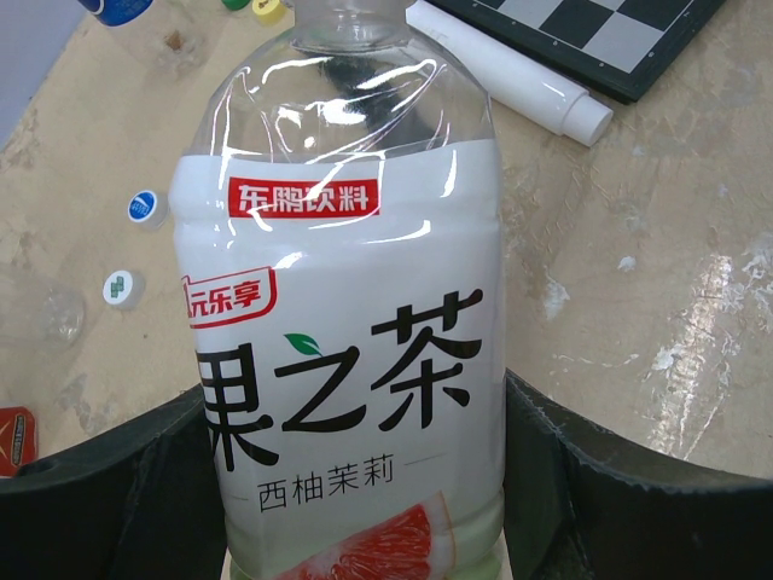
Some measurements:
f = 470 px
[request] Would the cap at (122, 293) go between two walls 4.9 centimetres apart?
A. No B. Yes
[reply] B.
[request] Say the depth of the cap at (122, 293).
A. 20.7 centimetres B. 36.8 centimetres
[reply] B.
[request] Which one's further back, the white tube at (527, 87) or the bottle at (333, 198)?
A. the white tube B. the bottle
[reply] A.
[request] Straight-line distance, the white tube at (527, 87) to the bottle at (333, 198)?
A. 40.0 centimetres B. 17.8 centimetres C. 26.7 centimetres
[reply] C.
